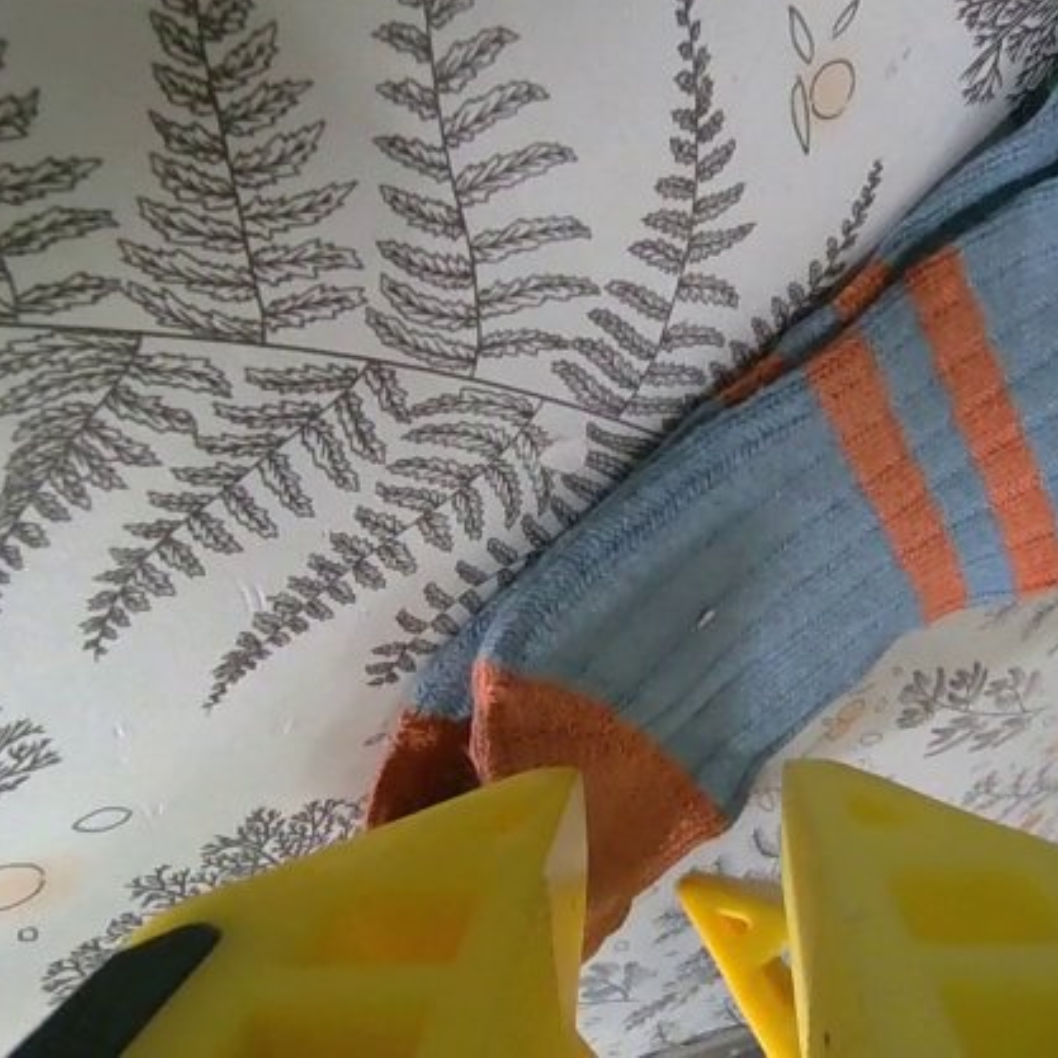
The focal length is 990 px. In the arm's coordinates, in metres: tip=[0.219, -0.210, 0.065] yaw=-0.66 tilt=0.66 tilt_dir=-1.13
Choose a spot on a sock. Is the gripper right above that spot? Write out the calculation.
Sock: pixel (914, 424)
Where the gripper would land: (448, 496)
Error right in the picture ≈ 0.073 m
Error up in the picture ≈ -0.016 m, ignoring height (the point only appears above the landing spot because of the viewpoint)
Picture right, in the arm's axes = (cos(yaw), sin(yaw)) = (cos(-0.66), sin(-0.66)) = (0.790, -0.613)
Picture up, in the arm's axes = (-sin(yaw), cos(yaw)) = (0.613, 0.790)
Move = error right × picture right + error up × picture up = 0.073 × (0.790, -0.613) + (-0.016) × (0.613, 0.790) = (0.048, -0.057) m
Target = tip + move = (0.219, -0.210) + (0.048, -0.057) = (0.267, -0.267) m
Distance to move = √(0.048² + (-0.057)²) = 0.075 m
Lined up (within 0.02 m)? 0.075 ≥ 0.02, so no
